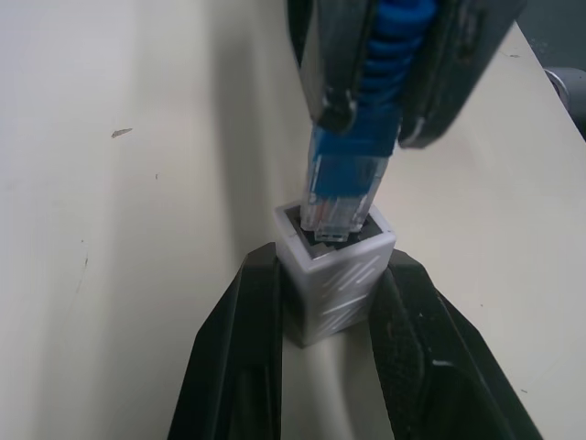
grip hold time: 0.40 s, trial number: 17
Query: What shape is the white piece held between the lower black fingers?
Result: Roughly a small rectangular block
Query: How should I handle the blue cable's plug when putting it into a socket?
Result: Line it up and push gently
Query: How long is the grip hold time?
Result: The grip hold time is 0.40 s.
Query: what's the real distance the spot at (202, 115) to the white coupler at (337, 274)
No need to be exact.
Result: roughly 0.08 m
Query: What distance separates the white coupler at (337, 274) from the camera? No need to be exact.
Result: roughly 0.07 m
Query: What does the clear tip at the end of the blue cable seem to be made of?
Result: It seems to be made of transparent plastic.
